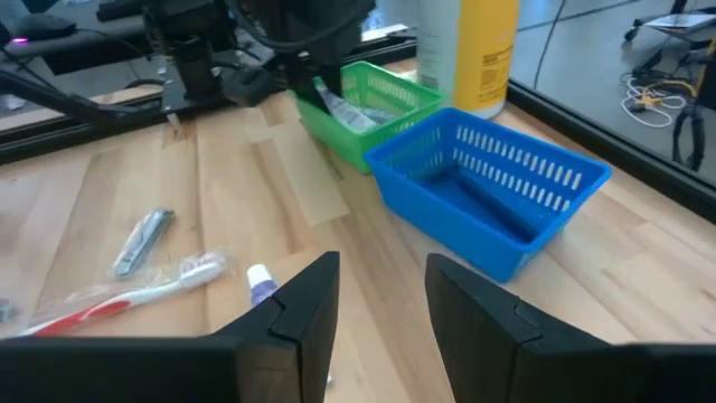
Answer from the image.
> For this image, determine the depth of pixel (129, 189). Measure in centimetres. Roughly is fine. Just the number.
40
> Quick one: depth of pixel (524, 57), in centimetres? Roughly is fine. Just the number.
251
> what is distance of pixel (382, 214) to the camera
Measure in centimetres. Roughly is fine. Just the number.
33
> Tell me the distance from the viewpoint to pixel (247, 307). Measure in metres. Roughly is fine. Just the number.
0.27
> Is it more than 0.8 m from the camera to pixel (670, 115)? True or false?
true
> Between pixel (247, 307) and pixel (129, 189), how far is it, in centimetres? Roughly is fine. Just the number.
24
